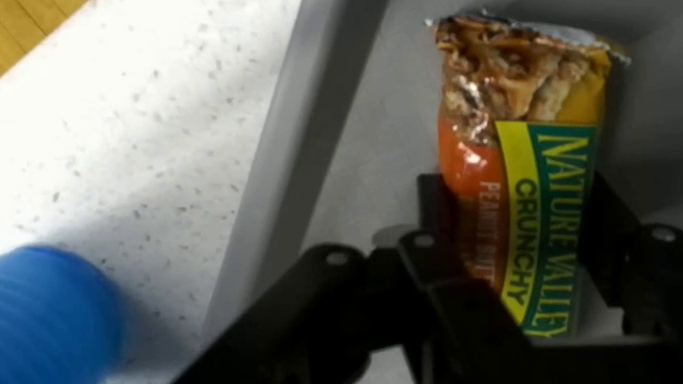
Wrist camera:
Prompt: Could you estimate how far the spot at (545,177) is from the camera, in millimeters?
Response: 141 millimeters.

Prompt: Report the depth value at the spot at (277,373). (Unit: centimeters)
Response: 9.5 centimeters.

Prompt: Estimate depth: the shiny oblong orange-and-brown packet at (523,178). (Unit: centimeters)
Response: 14.2 centimeters.

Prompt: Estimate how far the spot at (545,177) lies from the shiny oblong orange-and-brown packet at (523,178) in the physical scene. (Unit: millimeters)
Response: 6 millimeters.

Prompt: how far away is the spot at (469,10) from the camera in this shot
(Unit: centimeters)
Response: 15.9 centimeters.

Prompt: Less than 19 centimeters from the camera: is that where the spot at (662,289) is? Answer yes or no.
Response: Yes.

